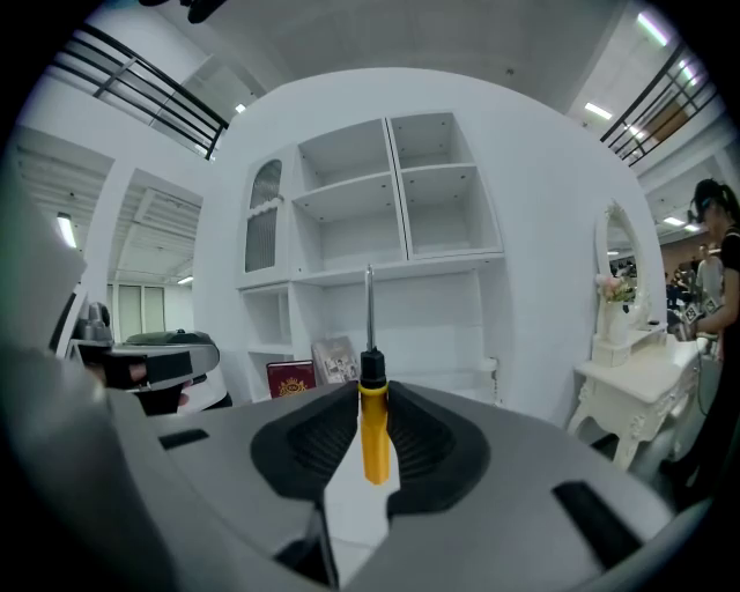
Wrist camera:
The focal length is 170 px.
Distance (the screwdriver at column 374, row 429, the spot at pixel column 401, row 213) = 0.537 meters
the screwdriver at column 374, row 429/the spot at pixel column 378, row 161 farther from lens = the spot at pixel column 378, row 161
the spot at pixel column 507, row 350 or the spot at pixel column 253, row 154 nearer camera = the spot at pixel column 507, row 350
